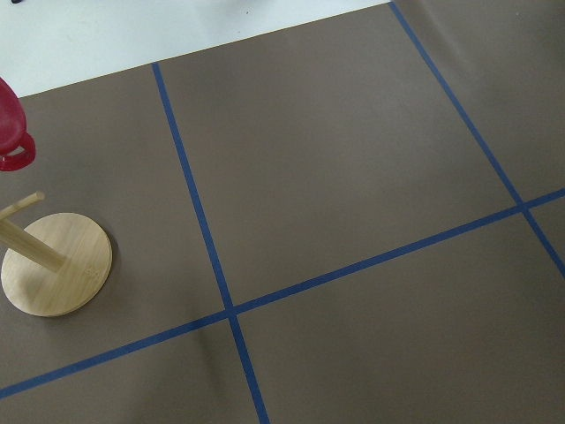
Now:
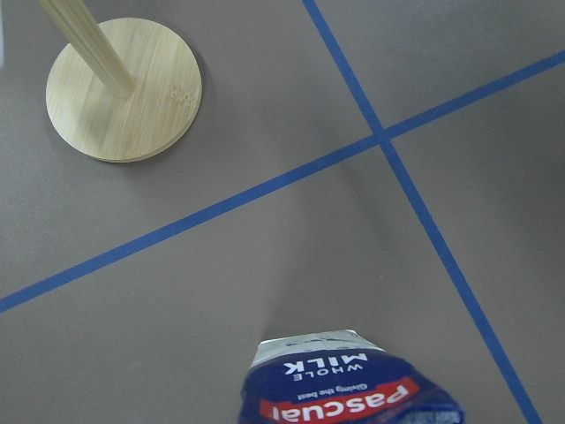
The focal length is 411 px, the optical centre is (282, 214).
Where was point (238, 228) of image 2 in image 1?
[115, 373]
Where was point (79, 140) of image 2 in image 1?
[16, 298]
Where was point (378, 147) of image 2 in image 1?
[227, 319]
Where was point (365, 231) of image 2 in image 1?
[205, 384]
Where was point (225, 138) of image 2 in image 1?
[120, 304]
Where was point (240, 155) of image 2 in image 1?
[128, 318]
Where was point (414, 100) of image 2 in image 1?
[258, 286]
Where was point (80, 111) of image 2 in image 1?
[22, 278]
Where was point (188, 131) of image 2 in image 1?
[95, 296]
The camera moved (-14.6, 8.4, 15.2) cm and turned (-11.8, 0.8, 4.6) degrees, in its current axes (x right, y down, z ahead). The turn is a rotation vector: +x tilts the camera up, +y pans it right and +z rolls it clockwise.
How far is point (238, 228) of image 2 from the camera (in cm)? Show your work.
In image 1: (115, 373)
Lens distortion: small
Without the rotation = (115, 373) rotated by (11.8, -0.8, -4.6) degrees = (128, 294)
Disparity in x = 128 − 238 = -110 px
Pixels from centre = 128 − 282 = -154 px
Depth = (focal length × move right − pixels from centre × move ahead) ÷ disparity = (411 × (-14.6) − (-154) × 15.2) ÷ (-110) = (-6000.6 − (-2340.8)) ÷ (-110) = -3659.8 ÷ (-110) = 33.3 cm
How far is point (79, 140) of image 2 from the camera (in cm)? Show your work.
In image 1: (16, 298)
Lens distortion: small
Without the rotation = (16, 298) rotated by (11.8, -0.8, -4.6) degrees = (19, 233)
Disparity in y = 233 − 140 = 93 px
Pixels from centre = 233 − 214 = 19 px
Depth = (focal length × move down − pixels from centre × move ahead) ÷ disparity = (411 × 8.4 − 19 × 15.2) ÷ 93 = (3452.4 − 288.8) ÷ 93 = 3163.6 ÷ 93 = 34.0 cm
